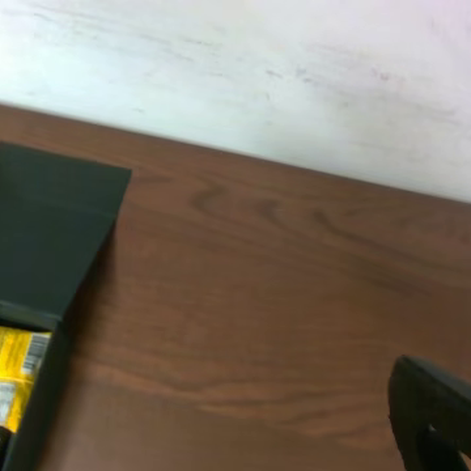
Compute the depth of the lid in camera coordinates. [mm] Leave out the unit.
486
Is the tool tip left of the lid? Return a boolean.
false
